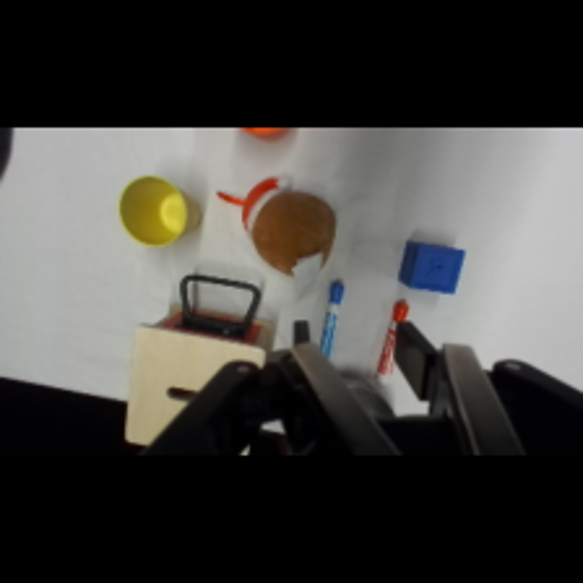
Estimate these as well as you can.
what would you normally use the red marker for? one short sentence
It's used for writing or drawing.
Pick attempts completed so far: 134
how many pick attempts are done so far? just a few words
134 pick attempts
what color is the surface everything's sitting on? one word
White
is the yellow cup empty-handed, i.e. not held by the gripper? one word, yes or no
Yes
What distance is the yellow cup @ (154, 209) from the camera at, in centimetres?
About 41.5 cm
